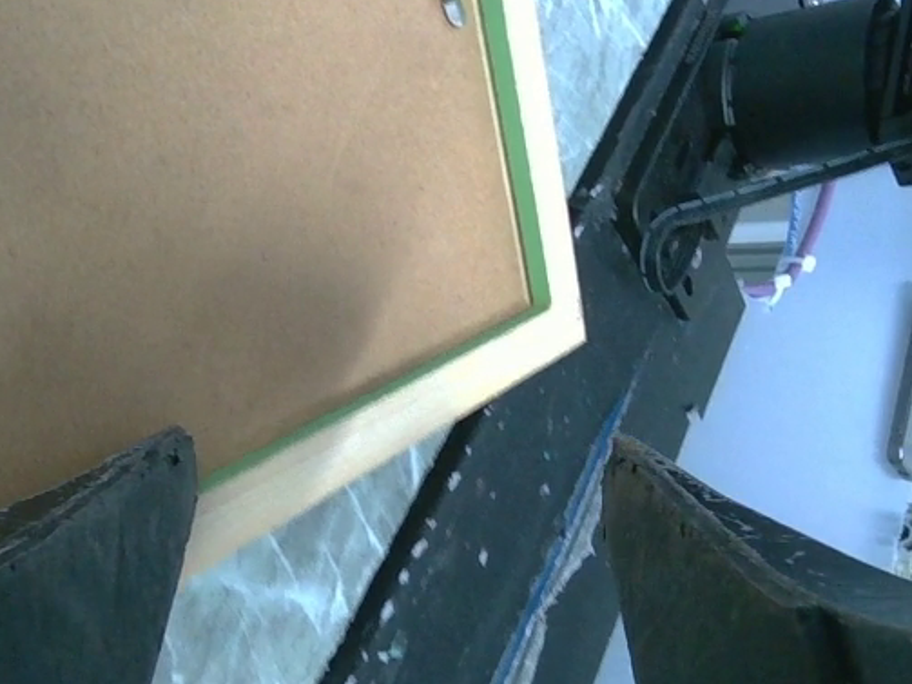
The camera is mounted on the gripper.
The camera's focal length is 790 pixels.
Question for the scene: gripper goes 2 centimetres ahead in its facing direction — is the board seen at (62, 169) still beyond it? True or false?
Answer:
true
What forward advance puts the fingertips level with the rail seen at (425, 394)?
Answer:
Looks like 3.5 centimetres.
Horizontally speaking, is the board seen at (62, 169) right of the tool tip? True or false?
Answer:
false
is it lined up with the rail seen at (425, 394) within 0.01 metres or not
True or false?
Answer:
false
